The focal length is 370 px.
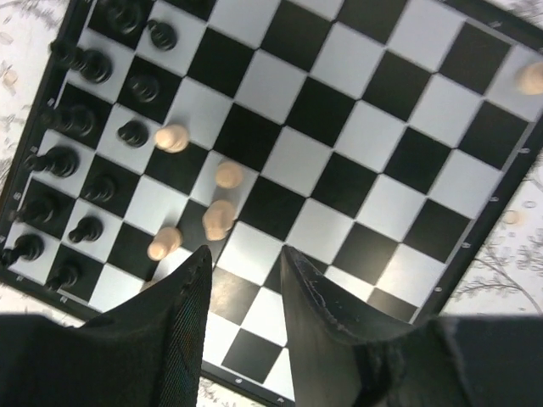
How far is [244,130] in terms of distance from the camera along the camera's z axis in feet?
0.706

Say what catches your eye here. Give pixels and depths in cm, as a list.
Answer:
- glossy checkered board (394, 127): 21.7 cm

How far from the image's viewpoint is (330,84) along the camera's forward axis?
0.212 metres

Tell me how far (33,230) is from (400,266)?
0.763 feet

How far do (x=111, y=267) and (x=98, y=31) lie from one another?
14.2 centimetres

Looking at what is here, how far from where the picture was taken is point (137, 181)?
0.219 metres

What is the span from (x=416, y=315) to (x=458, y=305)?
3.9 centimetres

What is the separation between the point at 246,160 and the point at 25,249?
0.147 meters

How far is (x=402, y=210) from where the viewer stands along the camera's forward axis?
0.738ft

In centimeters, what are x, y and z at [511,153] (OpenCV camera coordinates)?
(13.9, -2.9, 22.0)

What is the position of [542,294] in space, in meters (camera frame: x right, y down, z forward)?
(0.180, 0.061, 0.253)

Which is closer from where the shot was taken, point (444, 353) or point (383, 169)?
point (444, 353)

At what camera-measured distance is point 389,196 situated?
22.3cm

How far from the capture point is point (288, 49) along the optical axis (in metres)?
0.209

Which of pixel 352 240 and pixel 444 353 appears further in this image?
pixel 352 240

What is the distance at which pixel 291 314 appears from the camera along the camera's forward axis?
111mm

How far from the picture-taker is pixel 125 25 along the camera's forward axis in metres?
0.198
